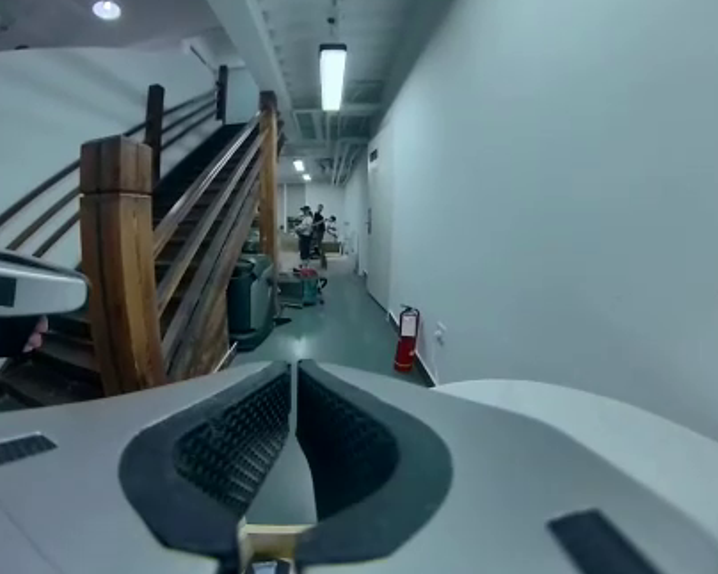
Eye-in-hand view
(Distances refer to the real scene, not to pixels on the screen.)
distance the spot at pixel (247, 334) and the spot at pixel (395, 119)
A rough figure will do.
2.4 m.
Estimate depth: the spot at pixel (144, 73). A rough figure will do.
1.8 m.
Compared with the spot at pixel (365, 290), is the spot at pixel (395, 119) closer to the camera? (Y/N)
Y.
The spot at pixel (496, 370) — depth? A rough figure will do.
1.1 m.
